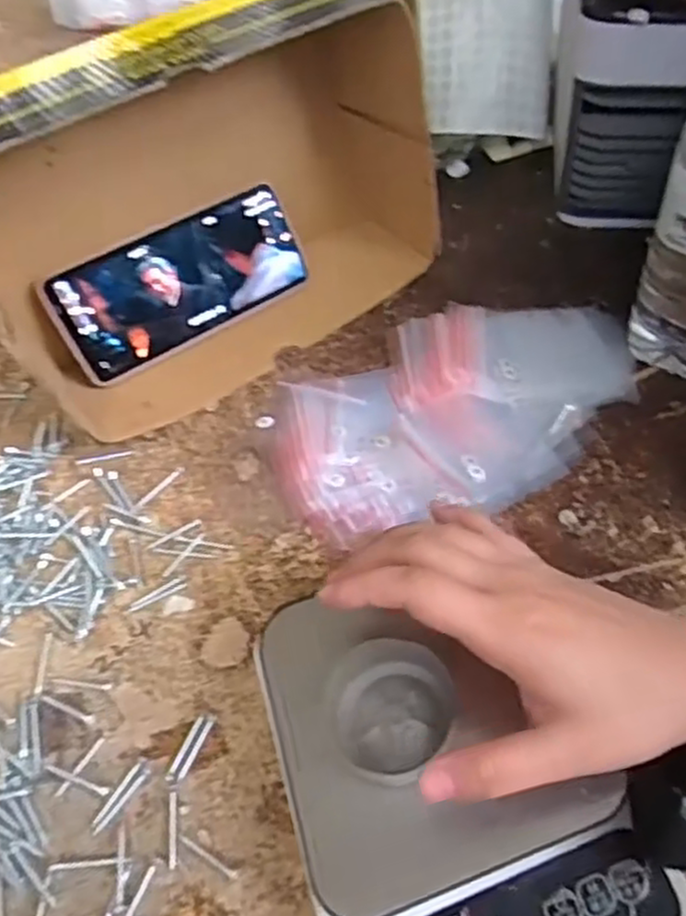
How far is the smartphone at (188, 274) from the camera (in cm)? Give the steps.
Edges: (64, 340), (290, 226)
Real span across the line of sight ≈ 16.8 cm
Span in pixels = √((290 − 64)² + (340 − 226)²) = 253 px
Focal length ≈ 730 px
Distance = focal length × real span / span in pixels = 730 × 16.8 / 253 = 48.5 cm
